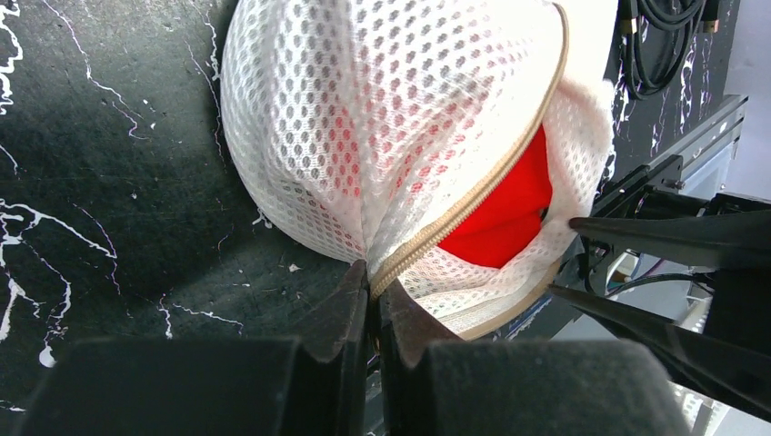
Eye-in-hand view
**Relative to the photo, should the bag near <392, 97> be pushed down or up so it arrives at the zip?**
down

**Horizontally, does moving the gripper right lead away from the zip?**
no

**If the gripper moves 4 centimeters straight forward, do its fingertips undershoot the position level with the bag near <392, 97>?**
no

